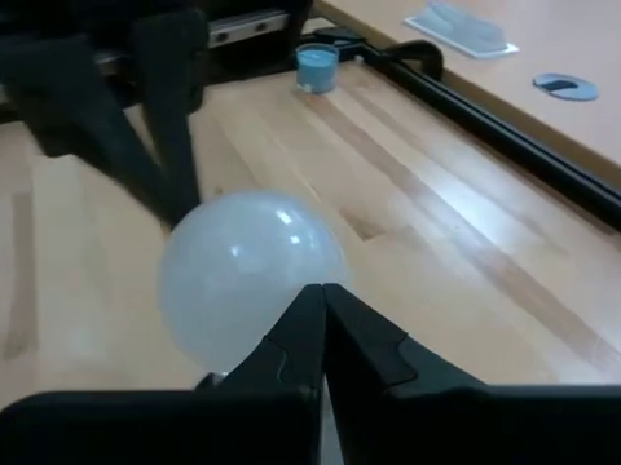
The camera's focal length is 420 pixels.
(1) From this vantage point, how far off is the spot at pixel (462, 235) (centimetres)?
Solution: 33.9 centimetres
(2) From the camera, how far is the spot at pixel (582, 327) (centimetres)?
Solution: 28.3 centimetres
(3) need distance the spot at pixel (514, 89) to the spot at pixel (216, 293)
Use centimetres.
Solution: 51.9 centimetres
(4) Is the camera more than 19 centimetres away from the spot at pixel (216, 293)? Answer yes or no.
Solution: no
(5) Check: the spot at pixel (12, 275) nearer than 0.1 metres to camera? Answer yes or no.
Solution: no
